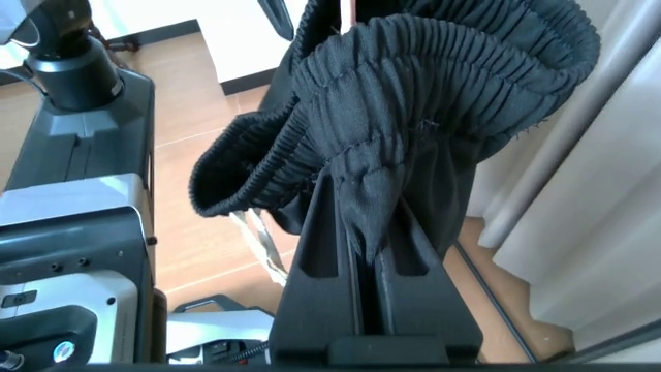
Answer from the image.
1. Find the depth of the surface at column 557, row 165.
80.5 cm
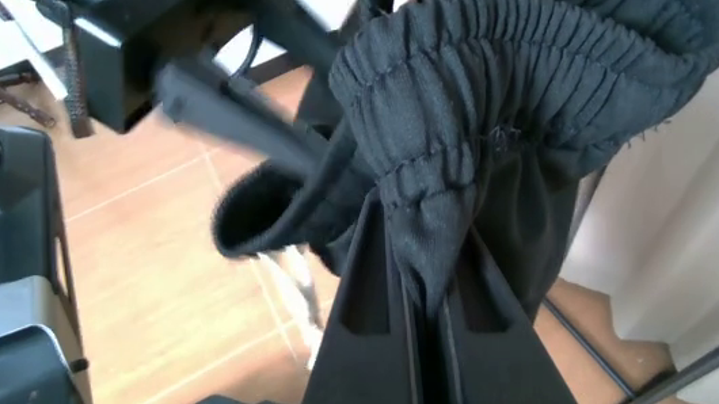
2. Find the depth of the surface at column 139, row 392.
118.1 cm
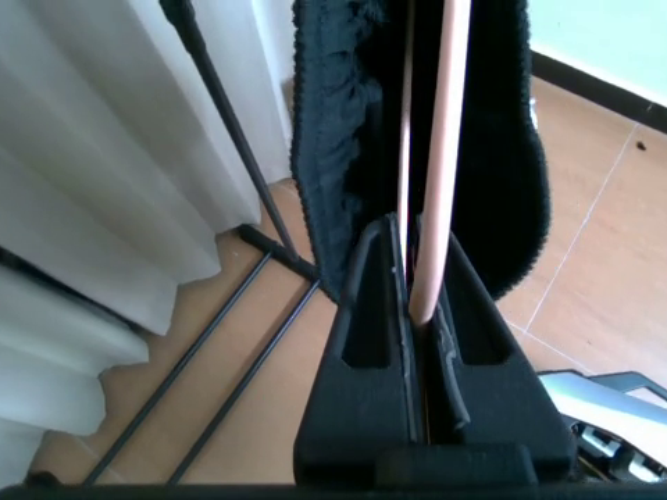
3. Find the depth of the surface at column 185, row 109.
86.5 cm
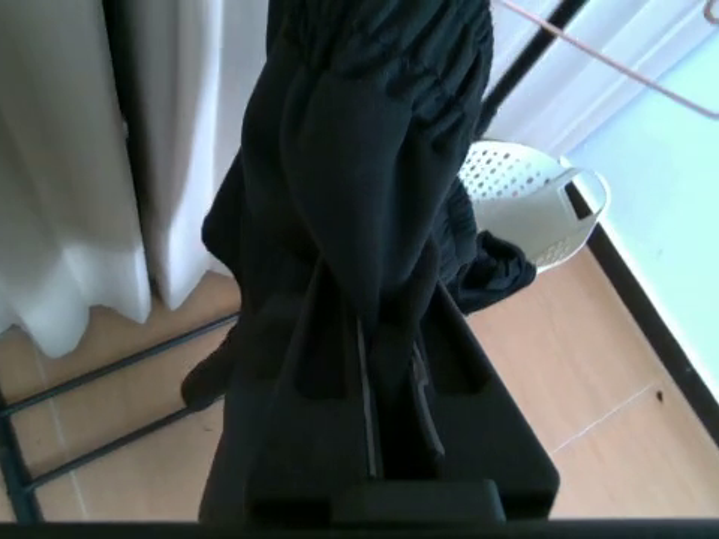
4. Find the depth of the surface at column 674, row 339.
156.2 cm
